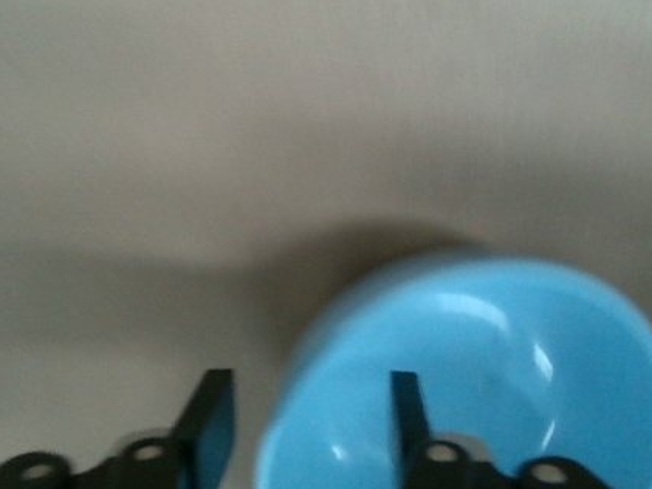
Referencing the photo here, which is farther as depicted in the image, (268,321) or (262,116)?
(268,321)

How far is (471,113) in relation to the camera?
19.7 cm

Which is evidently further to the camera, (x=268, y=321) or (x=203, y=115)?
(x=268, y=321)

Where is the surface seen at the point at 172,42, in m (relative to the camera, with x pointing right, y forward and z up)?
(-0.046, 0.177, 0.060)

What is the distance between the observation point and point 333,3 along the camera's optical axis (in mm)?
179

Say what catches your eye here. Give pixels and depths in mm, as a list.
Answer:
- blue bowl (528, 381): 218 mm

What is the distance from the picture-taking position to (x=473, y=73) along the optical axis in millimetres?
192

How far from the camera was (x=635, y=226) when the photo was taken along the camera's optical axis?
22.0 centimetres

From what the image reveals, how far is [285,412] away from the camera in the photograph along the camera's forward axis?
0.16 meters

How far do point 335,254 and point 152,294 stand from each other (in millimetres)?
62

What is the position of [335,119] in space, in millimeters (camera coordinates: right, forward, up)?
(3, 192, 40)

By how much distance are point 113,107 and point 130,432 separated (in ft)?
0.37

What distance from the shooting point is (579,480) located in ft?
0.35

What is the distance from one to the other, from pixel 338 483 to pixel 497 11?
0.17 m

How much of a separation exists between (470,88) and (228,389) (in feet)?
0.39

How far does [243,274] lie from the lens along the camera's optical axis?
205mm

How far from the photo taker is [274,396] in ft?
0.73
